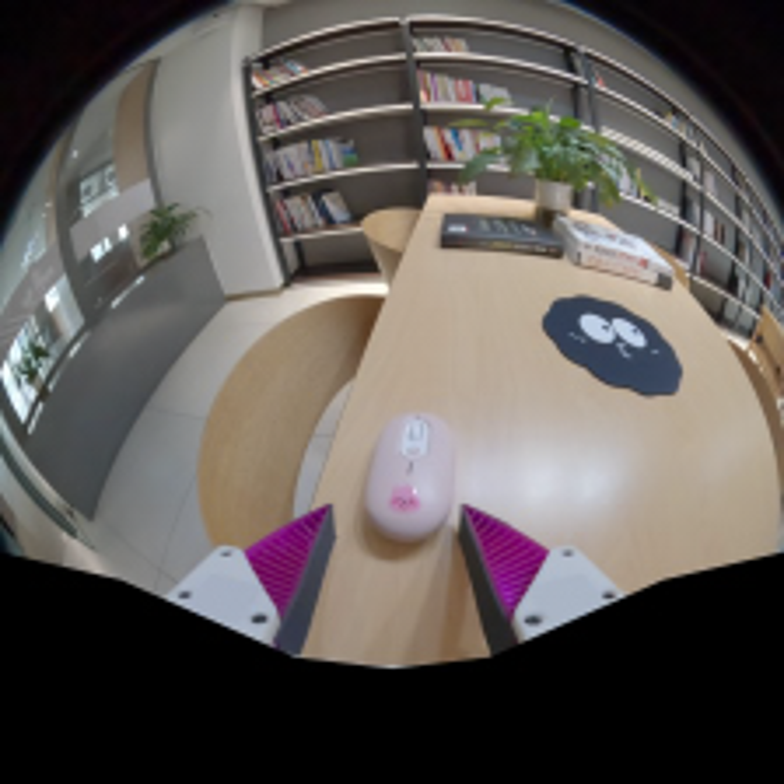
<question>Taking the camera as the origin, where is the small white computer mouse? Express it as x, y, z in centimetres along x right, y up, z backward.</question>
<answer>1.2, -6.1, -18.6</answer>
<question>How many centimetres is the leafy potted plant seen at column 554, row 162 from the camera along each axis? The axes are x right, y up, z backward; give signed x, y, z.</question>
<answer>35.1, 49.5, -44.4</answer>
